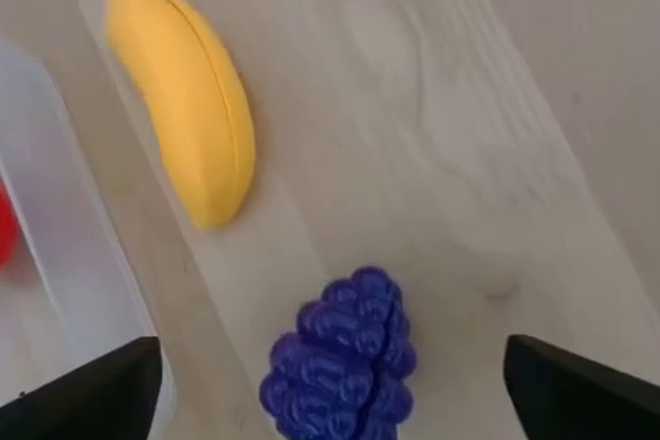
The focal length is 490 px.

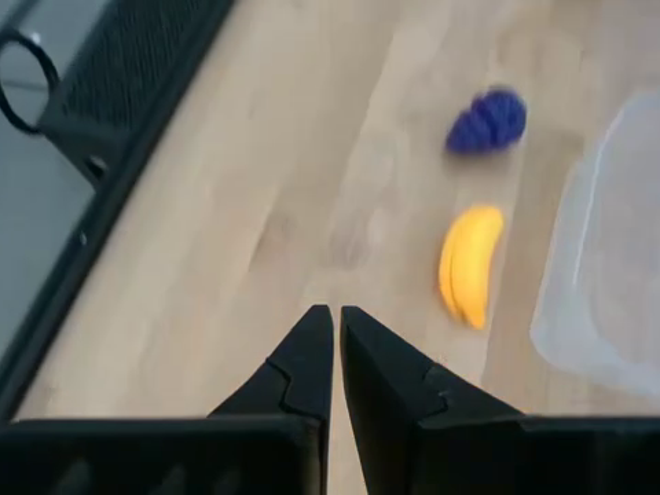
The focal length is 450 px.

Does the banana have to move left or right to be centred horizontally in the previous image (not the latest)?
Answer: right
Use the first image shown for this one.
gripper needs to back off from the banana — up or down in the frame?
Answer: down
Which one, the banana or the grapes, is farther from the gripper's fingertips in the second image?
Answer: grapes
